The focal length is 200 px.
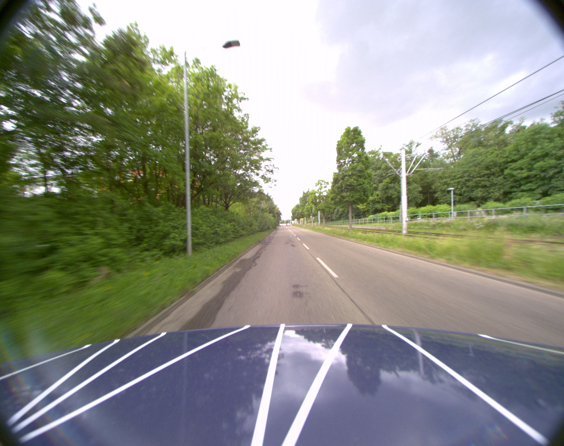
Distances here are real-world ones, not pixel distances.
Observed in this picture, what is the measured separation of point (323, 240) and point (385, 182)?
107ft

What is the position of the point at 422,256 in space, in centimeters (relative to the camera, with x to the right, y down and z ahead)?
(548, 122, 780)

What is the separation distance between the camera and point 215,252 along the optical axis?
9384 millimetres

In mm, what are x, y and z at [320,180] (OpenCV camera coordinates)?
(5827, -6906, 30869)

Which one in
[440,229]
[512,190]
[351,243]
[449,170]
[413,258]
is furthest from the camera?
[449,170]

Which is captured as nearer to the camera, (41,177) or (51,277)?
(51,277)

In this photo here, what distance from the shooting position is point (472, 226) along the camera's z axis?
16.6m

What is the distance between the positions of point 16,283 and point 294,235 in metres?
23.0

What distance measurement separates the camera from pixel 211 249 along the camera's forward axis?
10900mm

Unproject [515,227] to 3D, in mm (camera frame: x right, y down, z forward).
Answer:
(15593, 179, 13292)

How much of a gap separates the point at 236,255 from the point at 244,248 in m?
2.55

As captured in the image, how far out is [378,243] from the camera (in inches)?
464

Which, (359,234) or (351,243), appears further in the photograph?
(359,234)

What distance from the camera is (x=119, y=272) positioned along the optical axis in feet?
17.8

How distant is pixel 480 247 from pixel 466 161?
50641mm

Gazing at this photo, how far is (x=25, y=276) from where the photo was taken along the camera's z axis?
332cm

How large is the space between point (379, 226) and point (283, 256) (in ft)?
90.2

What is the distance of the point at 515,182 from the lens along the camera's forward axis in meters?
33.6

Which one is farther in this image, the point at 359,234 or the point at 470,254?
the point at 359,234

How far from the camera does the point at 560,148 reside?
29.8 metres

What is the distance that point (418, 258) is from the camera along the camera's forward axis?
7760 millimetres

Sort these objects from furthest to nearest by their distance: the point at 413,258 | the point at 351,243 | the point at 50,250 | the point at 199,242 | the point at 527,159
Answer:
the point at 527,159, the point at 351,243, the point at 199,242, the point at 413,258, the point at 50,250

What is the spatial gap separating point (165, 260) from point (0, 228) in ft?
13.1
